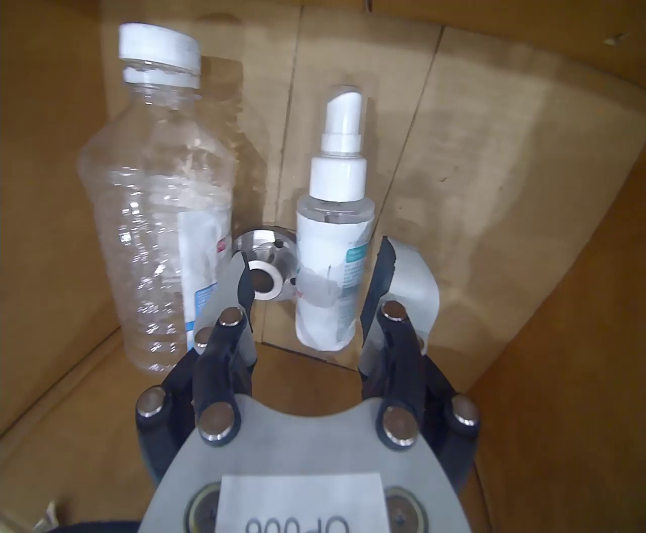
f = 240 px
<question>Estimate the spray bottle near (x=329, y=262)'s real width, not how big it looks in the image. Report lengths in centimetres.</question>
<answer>Looks like 3.7 centimetres.</answer>
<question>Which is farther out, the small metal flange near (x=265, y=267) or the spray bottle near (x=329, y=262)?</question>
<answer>The small metal flange is further.</answer>
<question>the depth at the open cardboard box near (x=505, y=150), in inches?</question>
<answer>It's 4.2 inches away.</answer>
